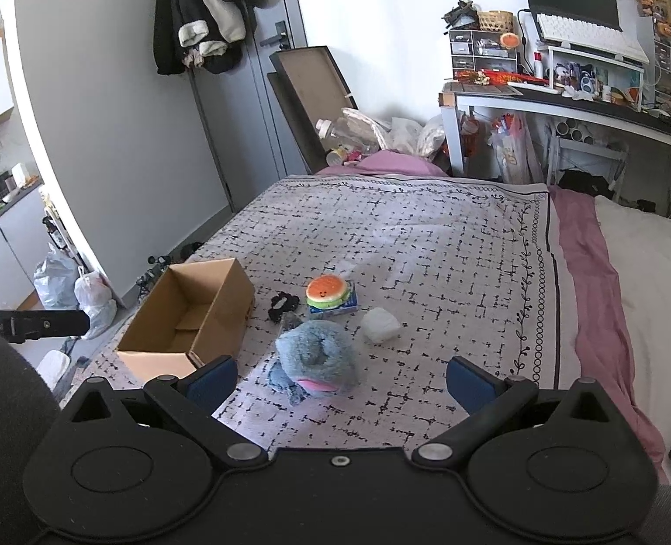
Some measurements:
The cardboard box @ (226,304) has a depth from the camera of 46.2 cm.
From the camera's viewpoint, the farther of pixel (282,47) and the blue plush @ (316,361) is pixel (282,47).
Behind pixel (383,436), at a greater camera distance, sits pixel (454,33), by 46.8 cm.
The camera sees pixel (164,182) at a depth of 152.8 cm.
